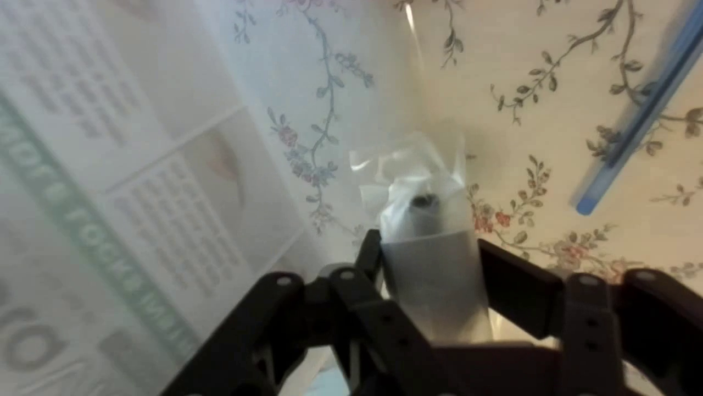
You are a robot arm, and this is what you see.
Input: Which of these is closer to the viewer: the surface at (x=675, y=152) or the surface at (x=328, y=229)?
Output: the surface at (x=675, y=152)
Input: Need depth of the surface at (x=619, y=30) from the camera.
Output: 0.169 m
Input: For this image, determine the depth of the blue bar seen at (x=636, y=131).
Output: 0.188 m
Input: Is it more than 0.06 m from the camera to the surface at (x=385, y=333)?
Output: yes
